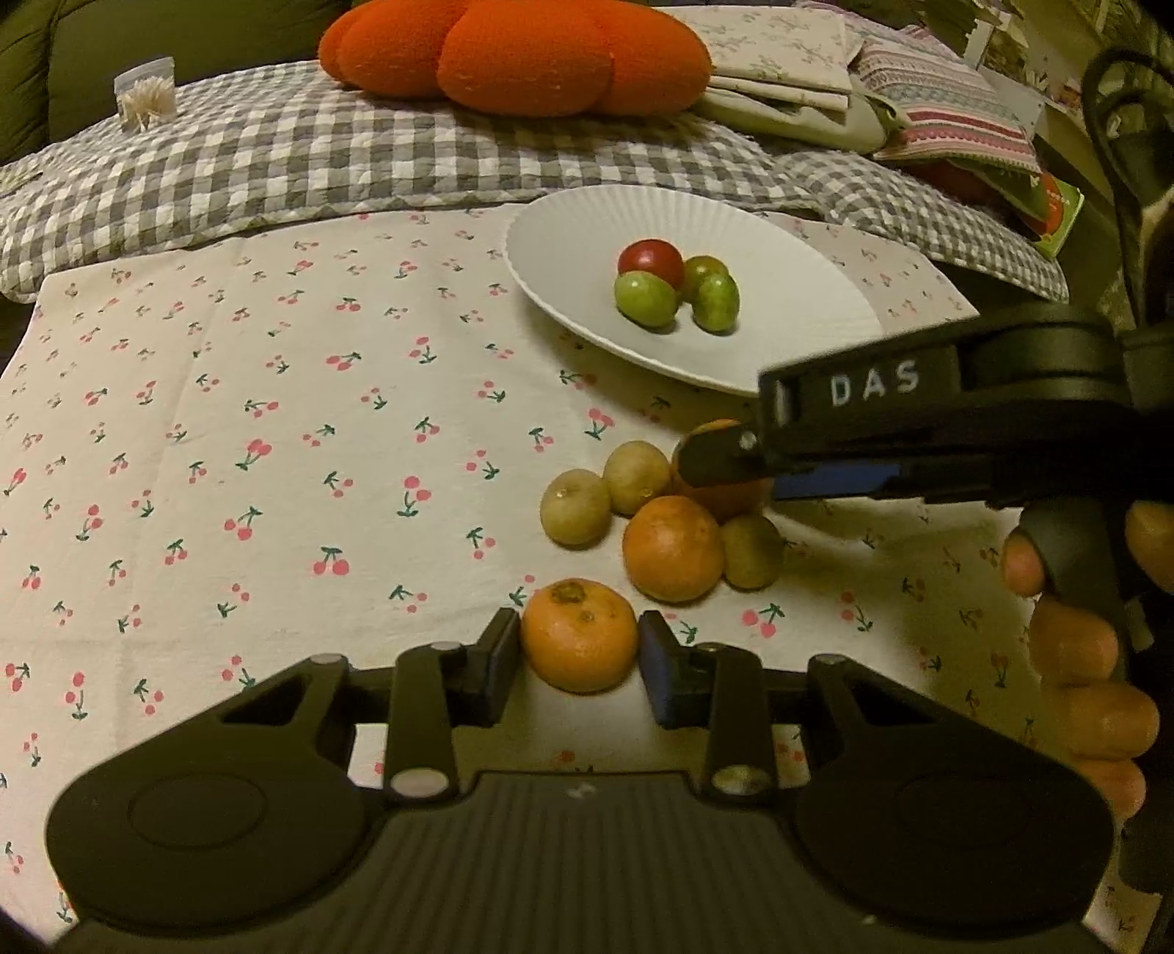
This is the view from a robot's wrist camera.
> In the real world, how wide is the green fruit near [646, 299]?
Approx. 3.5 cm.
> What depth would a depth sensor at the camera report for the green fruit near [646, 299]?
Approx. 26.4 cm.
> What's the z-distance of the cherry-print cloth from the camera?
Approx. 20.7 cm.
